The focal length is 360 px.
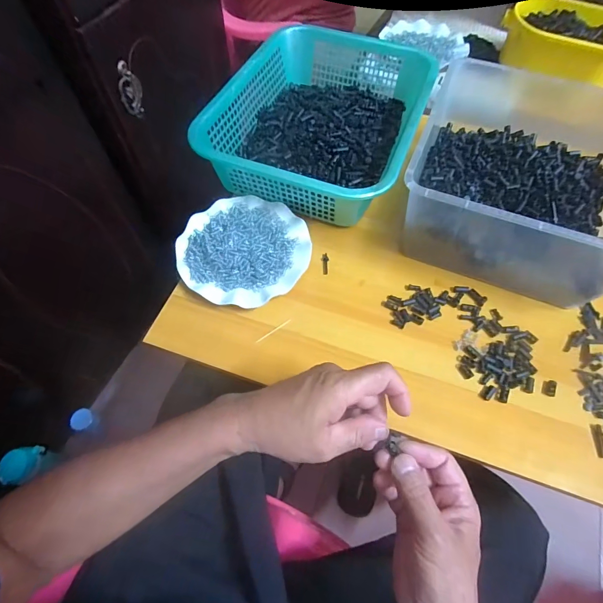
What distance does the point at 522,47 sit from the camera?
691mm

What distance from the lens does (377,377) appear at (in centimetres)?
28.5

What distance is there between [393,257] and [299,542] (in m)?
0.424

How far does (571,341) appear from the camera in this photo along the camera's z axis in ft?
1.519

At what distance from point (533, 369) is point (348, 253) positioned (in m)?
0.278

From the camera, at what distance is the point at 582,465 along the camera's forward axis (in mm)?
391

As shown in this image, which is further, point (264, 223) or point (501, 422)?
point (264, 223)

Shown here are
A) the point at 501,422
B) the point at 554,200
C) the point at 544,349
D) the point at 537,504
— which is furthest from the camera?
the point at 537,504

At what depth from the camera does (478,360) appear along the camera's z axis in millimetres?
444

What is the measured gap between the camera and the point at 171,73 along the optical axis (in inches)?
26.68

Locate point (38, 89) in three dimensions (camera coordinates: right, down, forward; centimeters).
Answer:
(-37.3, -30.0, 50.8)

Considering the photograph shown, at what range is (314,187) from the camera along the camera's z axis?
485mm

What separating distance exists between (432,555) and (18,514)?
1.030 ft

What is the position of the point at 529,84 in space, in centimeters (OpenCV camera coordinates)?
(43.9, -41.7, 68.9)

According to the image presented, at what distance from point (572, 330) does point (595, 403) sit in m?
0.096

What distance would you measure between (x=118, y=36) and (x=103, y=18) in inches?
1.32

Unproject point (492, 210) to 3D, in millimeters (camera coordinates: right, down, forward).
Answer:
(204, -97, 383)

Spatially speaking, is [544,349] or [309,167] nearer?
[544,349]

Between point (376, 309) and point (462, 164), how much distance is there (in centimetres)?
26.0

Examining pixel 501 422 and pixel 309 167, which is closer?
pixel 501 422

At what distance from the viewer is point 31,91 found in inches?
19.75

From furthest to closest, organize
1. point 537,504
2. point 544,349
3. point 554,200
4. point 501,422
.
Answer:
point 537,504
point 554,200
point 544,349
point 501,422

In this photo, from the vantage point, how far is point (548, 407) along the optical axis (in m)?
0.419
